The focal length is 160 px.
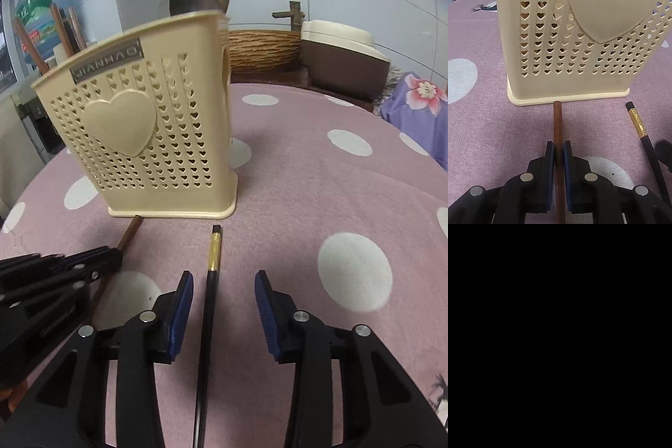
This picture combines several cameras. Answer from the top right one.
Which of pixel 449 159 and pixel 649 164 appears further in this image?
pixel 649 164

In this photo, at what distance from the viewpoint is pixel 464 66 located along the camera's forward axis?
6.47 inches

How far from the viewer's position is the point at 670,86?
0.200 meters

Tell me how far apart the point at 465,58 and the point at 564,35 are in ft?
0.481

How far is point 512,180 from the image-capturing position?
0.254 ft

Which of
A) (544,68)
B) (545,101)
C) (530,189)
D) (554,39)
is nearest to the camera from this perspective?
(530,189)

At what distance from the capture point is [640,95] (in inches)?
7.09

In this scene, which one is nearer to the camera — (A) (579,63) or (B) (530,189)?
(B) (530,189)

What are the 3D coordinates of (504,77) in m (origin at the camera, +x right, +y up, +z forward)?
(-0.059, 0.036, 0.164)

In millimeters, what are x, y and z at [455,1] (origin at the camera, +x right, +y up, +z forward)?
(-258, 269, 269)

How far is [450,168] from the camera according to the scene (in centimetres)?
10.7

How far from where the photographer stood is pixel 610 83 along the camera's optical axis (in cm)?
15.1

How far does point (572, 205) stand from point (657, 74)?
22.3 cm

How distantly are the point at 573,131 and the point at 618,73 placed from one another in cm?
6.7

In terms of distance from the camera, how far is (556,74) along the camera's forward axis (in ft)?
0.413

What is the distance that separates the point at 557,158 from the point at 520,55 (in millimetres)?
83

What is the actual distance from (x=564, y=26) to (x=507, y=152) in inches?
4.02

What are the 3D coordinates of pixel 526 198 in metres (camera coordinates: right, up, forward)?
(-0.016, -0.042, 0.070)

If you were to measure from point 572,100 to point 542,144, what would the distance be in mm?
53

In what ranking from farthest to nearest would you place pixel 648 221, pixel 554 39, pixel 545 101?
1. pixel 545 101
2. pixel 554 39
3. pixel 648 221

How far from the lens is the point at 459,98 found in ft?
0.468

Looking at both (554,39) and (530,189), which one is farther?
(554,39)

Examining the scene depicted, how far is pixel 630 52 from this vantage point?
0.120 meters
